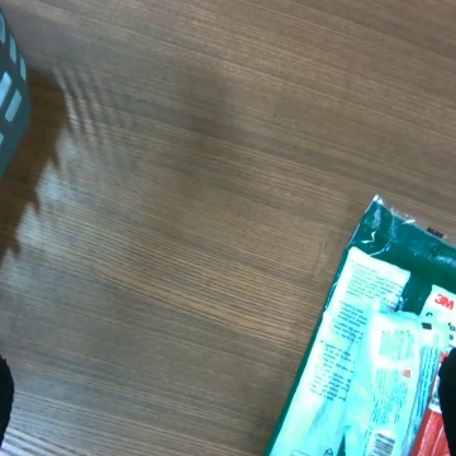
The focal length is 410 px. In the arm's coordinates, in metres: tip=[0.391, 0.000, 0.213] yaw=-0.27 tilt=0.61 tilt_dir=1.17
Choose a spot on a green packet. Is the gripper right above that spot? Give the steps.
Green packet: at (404, 270)
Spot straight below the gripper: (198, 314)
Gap right in the picture: about 0.161 m
Gap up in the picture: about 0.036 m
Picture right, in the arm's axes = (cos(yaw), sin(yaw)) = (cos(-0.27), sin(-0.27)) = (0.964, -0.267)
Picture up, in the arm's axes = (-sin(yaw), cos(yaw)) = (0.267, 0.964)
Move = gap right * picture right + gap up * picture up = 0.161 * (0.964, -0.267) + 0.036 * (0.267, 0.964) = (0.165, -0.008) m
New position = tip + move = (0.391, 0.000) + (0.165, -0.008) = (0.556, -0.008) m
Distance to move = sqrt(0.165^2 + (-0.008)^2) = 0.165 m
Lined up (within 0.02 m)? 0.165 >= 0.02, so no
